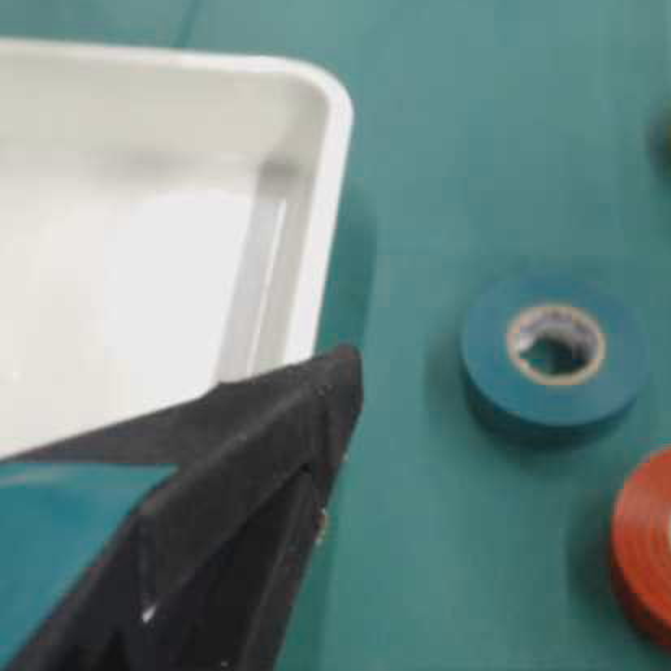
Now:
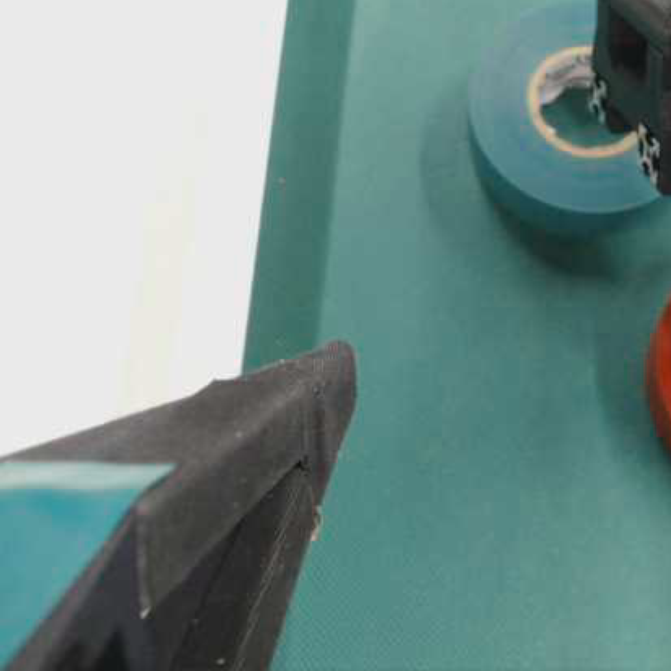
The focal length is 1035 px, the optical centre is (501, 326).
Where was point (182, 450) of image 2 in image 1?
on the gripper
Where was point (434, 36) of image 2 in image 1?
[434, 302]
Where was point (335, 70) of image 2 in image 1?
[358, 324]
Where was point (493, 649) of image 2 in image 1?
out of view
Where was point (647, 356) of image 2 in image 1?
[602, 535]
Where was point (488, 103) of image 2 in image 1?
[476, 344]
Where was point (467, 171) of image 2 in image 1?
[458, 397]
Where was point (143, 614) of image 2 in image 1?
on the gripper
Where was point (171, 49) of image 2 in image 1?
[233, 307]
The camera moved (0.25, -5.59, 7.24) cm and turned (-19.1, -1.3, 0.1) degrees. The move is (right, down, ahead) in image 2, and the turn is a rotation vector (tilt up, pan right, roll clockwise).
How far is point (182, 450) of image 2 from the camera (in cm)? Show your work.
Same point in image 1: it moves with the camera, so can't triangulate
Depth ≈ 11.1 cm
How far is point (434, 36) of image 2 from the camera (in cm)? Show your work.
Same point in image 1: (434, 302)
Lens distortion: small
Without the rotation = (434, 302) rotated by (19.1, 1.3, -0.1) degrees = (454, -59)
Disparity in y = -59 − 36 = -95 px
Pixels from centre = -59 − 326 = -385 px
Depth = (focal length × move down − pixels from centre × move ahead) / disparity = (1035 × (-5.59) − (-385) × 7.24) / (-95) = (-5785.65 − (-2787.4)) / (-95) = -2998.25 / (-95) = 31.6 cm
